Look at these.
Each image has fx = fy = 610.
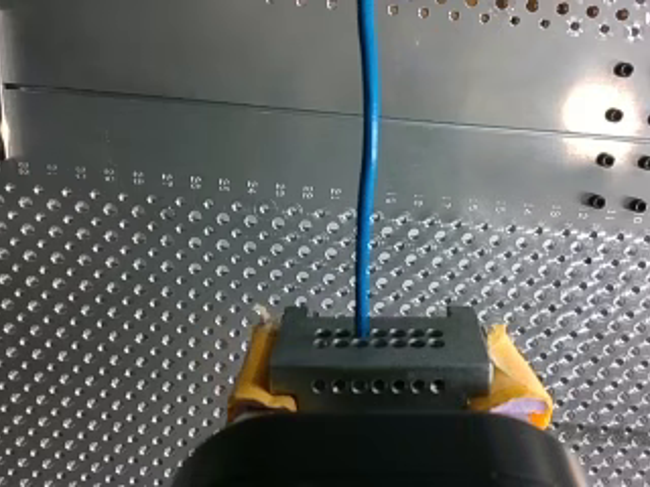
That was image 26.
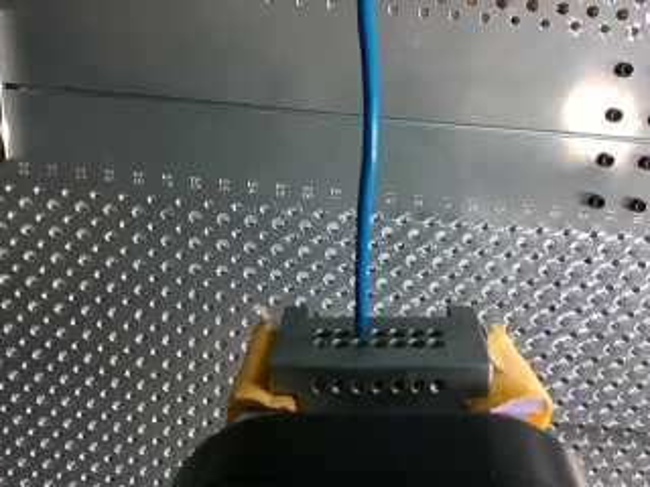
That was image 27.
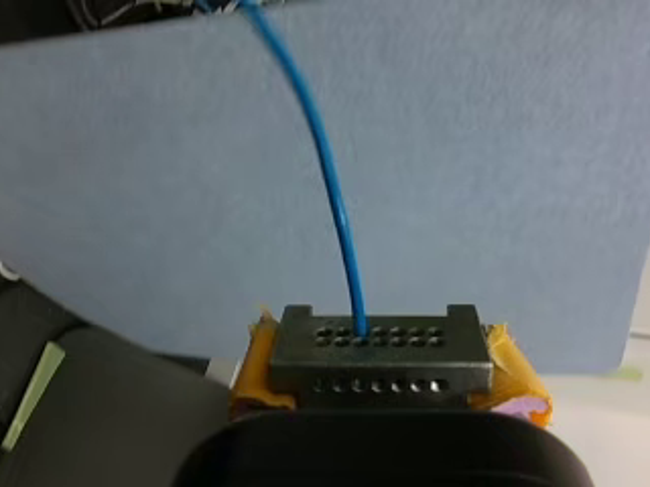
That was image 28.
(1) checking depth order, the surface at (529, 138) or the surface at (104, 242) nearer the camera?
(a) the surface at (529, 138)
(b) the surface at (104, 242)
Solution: (a)
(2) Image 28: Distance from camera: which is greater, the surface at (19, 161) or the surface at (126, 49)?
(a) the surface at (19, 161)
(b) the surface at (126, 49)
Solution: (a)
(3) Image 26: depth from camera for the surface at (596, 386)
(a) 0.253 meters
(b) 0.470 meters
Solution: (b)
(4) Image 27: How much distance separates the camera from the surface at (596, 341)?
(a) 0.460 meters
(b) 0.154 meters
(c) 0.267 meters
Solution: (a)
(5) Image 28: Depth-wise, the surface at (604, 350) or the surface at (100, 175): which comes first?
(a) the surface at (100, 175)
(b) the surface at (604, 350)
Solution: (a)
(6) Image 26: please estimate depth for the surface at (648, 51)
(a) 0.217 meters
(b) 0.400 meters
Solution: (b)
